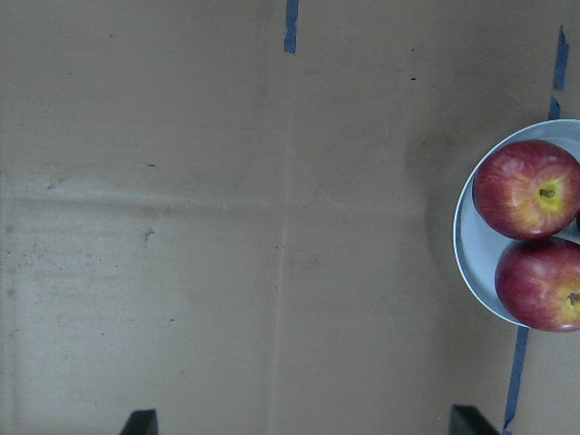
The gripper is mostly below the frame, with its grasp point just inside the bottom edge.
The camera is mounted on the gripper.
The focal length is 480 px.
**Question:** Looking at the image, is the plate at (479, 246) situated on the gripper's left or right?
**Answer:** Right.

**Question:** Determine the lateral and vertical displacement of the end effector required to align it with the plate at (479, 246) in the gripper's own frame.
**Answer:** 0.175 meters to the right, then 0.032 meters up.

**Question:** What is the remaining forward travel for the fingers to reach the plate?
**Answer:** 0.267 meters.

